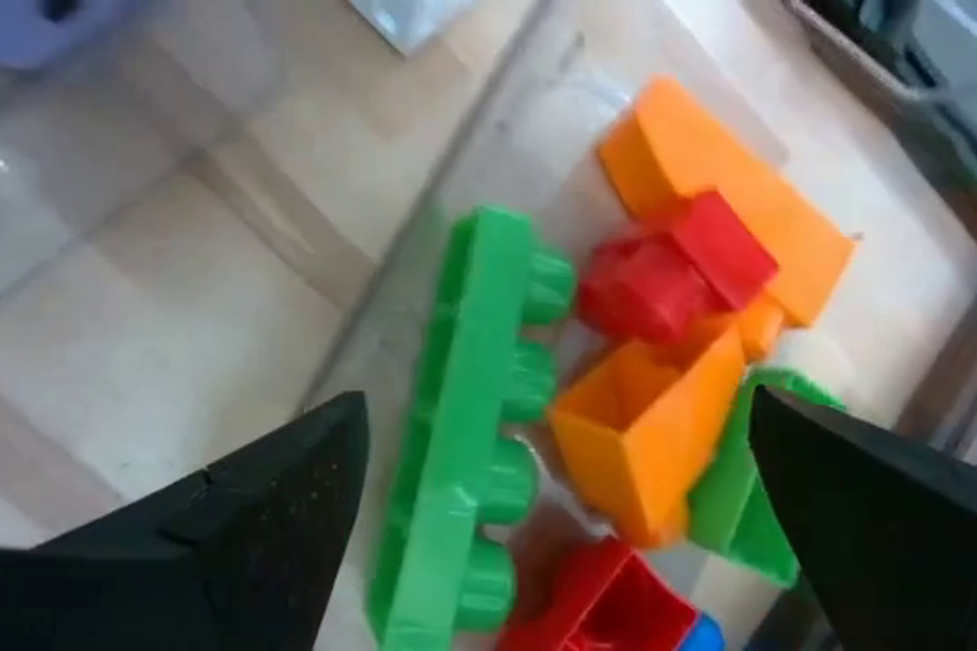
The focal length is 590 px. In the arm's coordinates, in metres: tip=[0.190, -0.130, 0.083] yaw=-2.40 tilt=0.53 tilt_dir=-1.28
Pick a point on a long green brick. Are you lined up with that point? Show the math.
Long green brick: pixel (467, 434)
Where the gripper would land: (498, 411)
Gap right in the image ~ -0.009 m
Gap up in the image ~ -0.007 m
Image right, in the arm's axes = (cos(yaw), sin(yaw)) = (cos(-2.40), sin(-2.40)) = (-0.737, -0.675)
Image up, in the arm's axes = (-sin(yaw), cos(yaw)) = (0.675, -0.737)
Move = gap right * image right + gap up * image up = -0.009 * (-0.737, -0.675) + (-0.007) * (0.675, -0.737) = (0.002, 0.011) m
Goal = tip + move = (0.190, -0.130) + (0.002, 0.011) = (0.192, -0.119) m
Distance to move = sqrt(0.002**2 + 0.011**2) = 0.011 m
Lined up (within 0.02 m)? 0.011 < 0.02, so yes
